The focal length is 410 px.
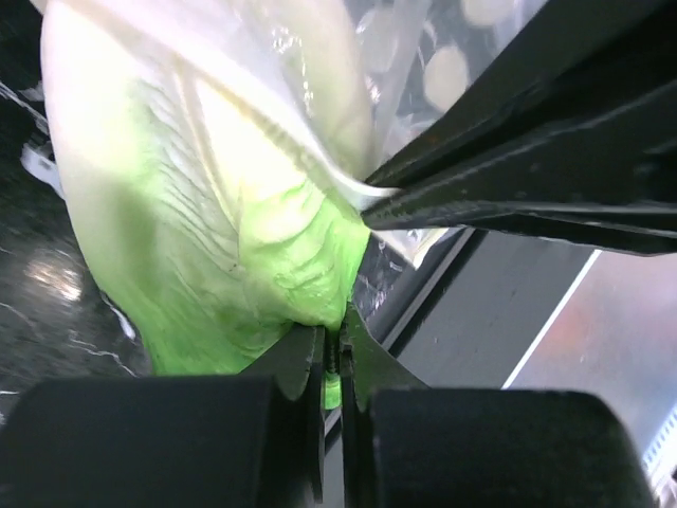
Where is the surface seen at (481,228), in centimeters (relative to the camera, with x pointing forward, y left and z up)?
(11.4, -3.9, 0.8)

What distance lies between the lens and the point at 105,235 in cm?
11.1

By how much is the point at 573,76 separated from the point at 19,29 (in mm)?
204

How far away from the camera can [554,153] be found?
0.068m

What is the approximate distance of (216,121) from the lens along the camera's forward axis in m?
0.093

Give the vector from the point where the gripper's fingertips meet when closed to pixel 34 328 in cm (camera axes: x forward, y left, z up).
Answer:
(4.2, 14.1, -1.4)

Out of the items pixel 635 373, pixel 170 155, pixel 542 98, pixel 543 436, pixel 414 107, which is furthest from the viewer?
pixel 635 373

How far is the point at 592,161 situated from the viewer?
0.206 feet

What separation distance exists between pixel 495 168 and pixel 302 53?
0.049 m

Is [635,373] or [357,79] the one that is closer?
[357,79]

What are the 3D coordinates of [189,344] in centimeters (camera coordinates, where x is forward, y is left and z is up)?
(13.1, 4.8, -2.8)

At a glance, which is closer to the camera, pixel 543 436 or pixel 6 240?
pixel 543 436

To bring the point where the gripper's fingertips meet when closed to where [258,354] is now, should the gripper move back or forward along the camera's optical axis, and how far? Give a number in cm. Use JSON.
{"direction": "back", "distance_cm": 2.5}

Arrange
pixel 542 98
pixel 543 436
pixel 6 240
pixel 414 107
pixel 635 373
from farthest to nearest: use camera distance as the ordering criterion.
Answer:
pixel 635 373 → pixel 414 107 → pixel 6 240 → pixel 542 98 → pixel 543 436

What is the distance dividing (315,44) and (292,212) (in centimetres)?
3.8

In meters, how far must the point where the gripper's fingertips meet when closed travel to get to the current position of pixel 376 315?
0.139

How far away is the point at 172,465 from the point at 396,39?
251 mm

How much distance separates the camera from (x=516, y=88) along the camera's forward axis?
0.233ft

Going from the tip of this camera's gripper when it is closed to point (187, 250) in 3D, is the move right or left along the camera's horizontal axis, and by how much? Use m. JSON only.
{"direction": "left", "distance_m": 0.039}

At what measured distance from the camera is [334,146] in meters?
0.102

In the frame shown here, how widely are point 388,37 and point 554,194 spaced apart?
0.199 meters

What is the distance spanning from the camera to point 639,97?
0.056 m

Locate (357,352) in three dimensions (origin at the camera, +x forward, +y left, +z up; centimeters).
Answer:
(9.2, -0.4, -2.1)

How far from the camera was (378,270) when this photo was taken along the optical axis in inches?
10.77

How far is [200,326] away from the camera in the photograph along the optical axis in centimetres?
12.5

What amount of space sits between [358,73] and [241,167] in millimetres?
37

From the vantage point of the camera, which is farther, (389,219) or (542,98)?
(389,219)
